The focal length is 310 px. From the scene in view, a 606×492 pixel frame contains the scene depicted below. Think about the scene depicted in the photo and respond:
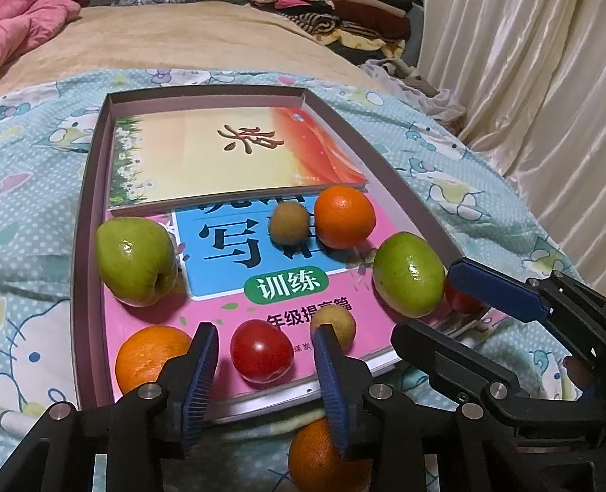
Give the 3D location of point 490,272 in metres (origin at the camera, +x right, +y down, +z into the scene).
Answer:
(0.097, 0.013, 0.138)

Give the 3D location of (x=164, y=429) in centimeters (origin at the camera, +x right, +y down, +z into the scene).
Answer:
(-3.4, 4.6, 6.2)

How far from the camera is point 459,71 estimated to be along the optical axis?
133.8cm

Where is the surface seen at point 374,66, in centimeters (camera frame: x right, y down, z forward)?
(36.8, -86.7, 130.0)

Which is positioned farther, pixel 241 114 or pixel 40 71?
pixel 40 71

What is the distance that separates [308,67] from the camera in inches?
20.67

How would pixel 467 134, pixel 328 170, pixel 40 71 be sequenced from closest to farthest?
pixel 328 170 < pixel 40 71 < pixel 467 134

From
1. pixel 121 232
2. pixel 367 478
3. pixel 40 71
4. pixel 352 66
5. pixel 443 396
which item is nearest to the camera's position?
pixel 367 478

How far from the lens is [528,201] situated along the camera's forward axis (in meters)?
1.150

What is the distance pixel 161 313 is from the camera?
14.3 cm

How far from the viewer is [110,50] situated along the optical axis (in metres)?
0.410

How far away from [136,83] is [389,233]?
342mm

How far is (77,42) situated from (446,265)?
81.5 centimetres

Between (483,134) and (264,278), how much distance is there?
4.888ft

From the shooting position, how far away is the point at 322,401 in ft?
0.399

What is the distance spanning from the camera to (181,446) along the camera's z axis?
6.0 cm

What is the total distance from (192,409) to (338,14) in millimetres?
1733

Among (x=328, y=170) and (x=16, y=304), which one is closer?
(x=16, y=304)

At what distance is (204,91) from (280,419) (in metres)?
0.302

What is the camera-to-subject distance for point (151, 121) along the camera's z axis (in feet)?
0.809

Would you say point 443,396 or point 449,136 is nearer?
point 443,396

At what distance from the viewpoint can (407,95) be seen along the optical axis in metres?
1.185

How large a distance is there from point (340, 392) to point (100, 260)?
0.387ft
